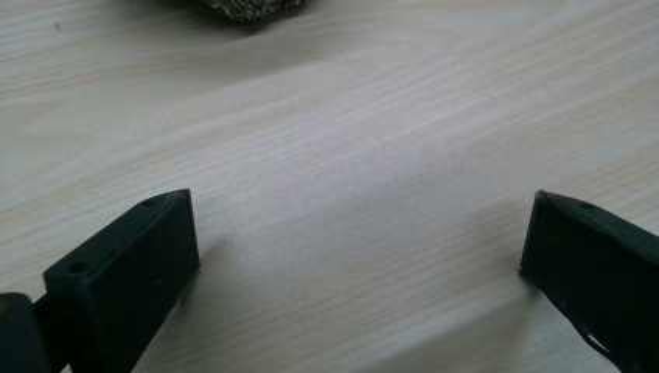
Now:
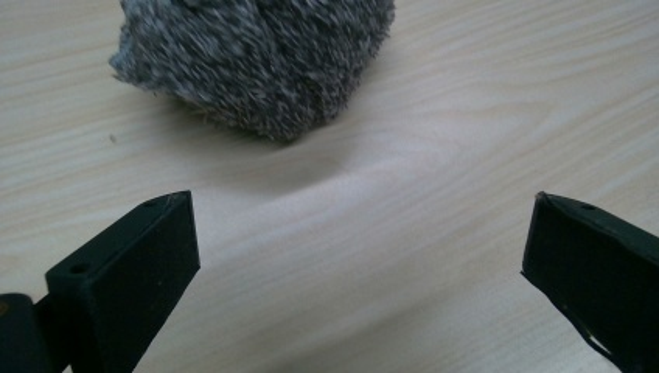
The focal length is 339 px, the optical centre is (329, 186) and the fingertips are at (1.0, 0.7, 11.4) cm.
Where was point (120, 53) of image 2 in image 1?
out of view
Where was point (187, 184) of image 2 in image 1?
[134, 70]
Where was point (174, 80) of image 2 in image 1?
out of view
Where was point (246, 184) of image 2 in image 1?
[200, 70]
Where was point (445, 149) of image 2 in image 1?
[434, 39]
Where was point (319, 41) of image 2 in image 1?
out of view
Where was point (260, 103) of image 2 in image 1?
out of view
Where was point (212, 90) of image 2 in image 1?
out of view
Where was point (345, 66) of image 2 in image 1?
out of view
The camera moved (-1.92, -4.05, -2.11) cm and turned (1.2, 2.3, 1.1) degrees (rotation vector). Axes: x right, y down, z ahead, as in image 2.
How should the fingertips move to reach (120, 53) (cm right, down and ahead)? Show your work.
In image 1: out of view, so can't triangulate
Depth: about 12.8 cm
Right of the camera = (x - centre x) * depth / focal length = (120 - 329) * 12.8 / 339 = -7.9 cm
Down from the camera = (y - centre y) * depth / focal length = (53 - 186) * 12.8 / 339 = -5.0 cm
Offset = (right, down, depth) - fingertips = (-7.9, -5.0, 12.8) - (1.0, 0.7, 11.4) = (-8.9, -5.7, 1.4) cm
Between the fingers? no
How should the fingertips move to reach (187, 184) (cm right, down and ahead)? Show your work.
In image 1: (134, 70)
Lens distortion: small
Corrected for the turn = (134, 70) rotated by (-1.2, -2.3, -1.1) degrees = (115, 79)
Shift in y = 79 - 184 = -105 px
Pixels from centre = 79 - 186 = -107 px
Depth = (focal length * move down - pixels from centre * move ahead) / shift = (339 * (-4.05) - (-107) * (-2.11)) / (-105) = (-1372.95 - 225.77) / (-105) = -1598.72 / (-105) = 15.2 cm
Right of the camera = (x - centre x) * depth / focal length = (187 - 329) * 15.2 / 339 = -6.4 cm
Down from the camera = (y - centre y) * depth / focal length = (184 - 186) * 15.2 / 339 = -0.1 cm
Offset = (right, down, depth) - fingertips = (-6.4, -0.1, 15.2) - (1.0, 0.7, 11.4) = (-7.4, -0.8, 3.8) cm
Between the fingers? no
